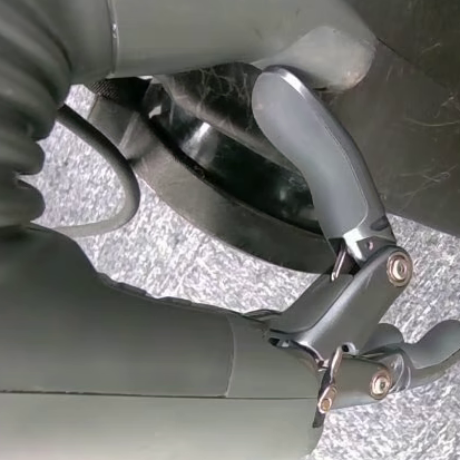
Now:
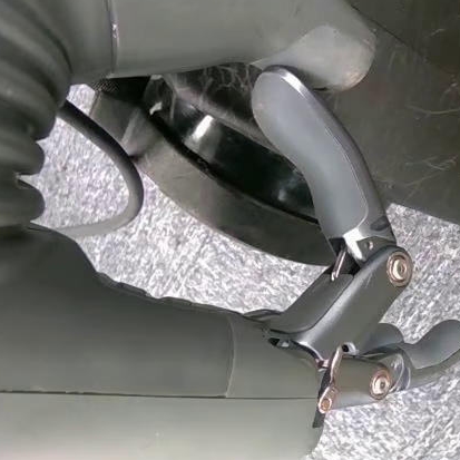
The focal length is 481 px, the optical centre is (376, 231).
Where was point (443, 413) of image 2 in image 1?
[437, 419]
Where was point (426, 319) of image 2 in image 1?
[421, 324]
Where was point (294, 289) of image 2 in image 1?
[291, 290]
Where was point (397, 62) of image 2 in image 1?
[394, 75]
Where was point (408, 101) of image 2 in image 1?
[404, 114]
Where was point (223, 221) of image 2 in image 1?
[218, 227]
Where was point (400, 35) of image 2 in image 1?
[398, 48]
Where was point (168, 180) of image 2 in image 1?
[164, 186]
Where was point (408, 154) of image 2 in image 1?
[403, 165]
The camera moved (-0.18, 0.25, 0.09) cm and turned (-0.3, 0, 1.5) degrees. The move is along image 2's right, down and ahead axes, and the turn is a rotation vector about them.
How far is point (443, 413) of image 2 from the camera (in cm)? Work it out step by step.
Match in image 1: (437, 419)
Lens distortion: small
Corrected for the turn = (437, 419) rotated by (0.3, 0, -1.5) degrees = (442, 414)
Shift in x = 442 - 443 = -1 px, too small to triangulate
Estimated depth: about 71.2 cm
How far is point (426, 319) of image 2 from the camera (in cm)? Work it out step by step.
Match in image 1: (421, 324)
Lens distortion: small
Corrected for the turn = (421, 324) rotated by (0.3, 0, -1.5) degrees = (423, 320)
Shift in x = 423 - 426 = -3 px, too small to triangulate
Estimated depth: about 72.3 cm
